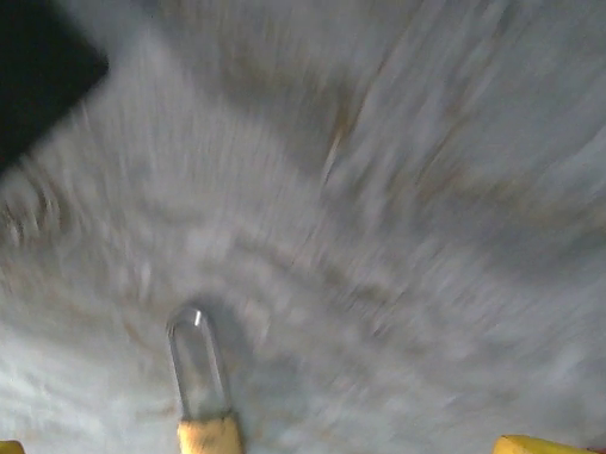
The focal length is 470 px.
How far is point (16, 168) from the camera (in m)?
0.246
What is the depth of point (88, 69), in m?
0.234
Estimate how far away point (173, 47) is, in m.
0.226
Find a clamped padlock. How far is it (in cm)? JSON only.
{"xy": [211, 446], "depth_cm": 22.2}
